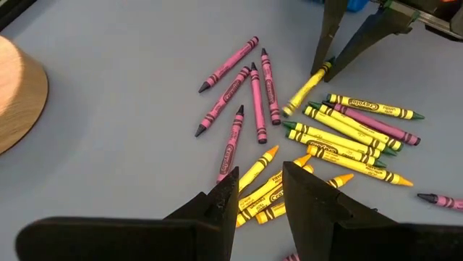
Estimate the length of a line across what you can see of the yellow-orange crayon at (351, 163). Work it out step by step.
True size ≈ 9.2 cm
Endpoints: (308, 148), (412, 185)
Size in pixels = √((412 − 308)² + (185 − 148)²) = 110 px
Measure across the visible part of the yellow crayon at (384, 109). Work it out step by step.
True size ≈ 9.2 cm
Endpoints: (327, 97), (423, 118)
Size in pixels = √((423 − 327)² + (118 − 97)²) = 98 px
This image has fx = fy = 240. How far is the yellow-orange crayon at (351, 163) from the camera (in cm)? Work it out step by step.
Depth = focal length × true size / size in pixels = 240 × 9.2 / 110 = 20.1 cm
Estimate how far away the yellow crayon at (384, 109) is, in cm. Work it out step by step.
Depth = focal length × true size / size in pixels = 240 × 9.2 / 98 = 22.5 cm
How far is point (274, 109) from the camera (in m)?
0.227
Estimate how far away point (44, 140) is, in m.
0.230
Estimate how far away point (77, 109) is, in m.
0.242
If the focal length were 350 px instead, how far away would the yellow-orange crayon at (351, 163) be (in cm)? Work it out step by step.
Depth = focal length × true size / size in pixels = 350 × 9.2 / 110 = 29.3 cm
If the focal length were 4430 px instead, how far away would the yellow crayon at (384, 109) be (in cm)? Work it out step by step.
Depth = focal length × true size / size in pixels = 4430 × 9.2 / 98 = 415.9 cm
